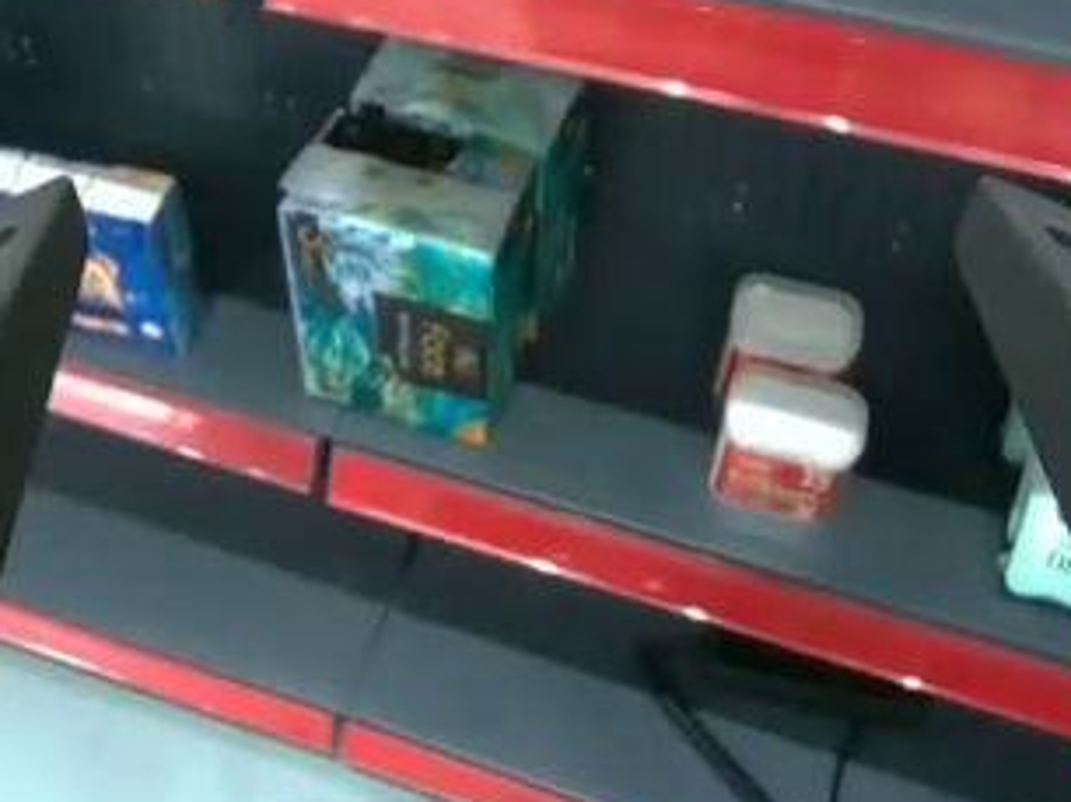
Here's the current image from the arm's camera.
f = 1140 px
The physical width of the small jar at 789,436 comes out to 8.0 centimeters.
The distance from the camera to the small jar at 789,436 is 68.3 centimeters.
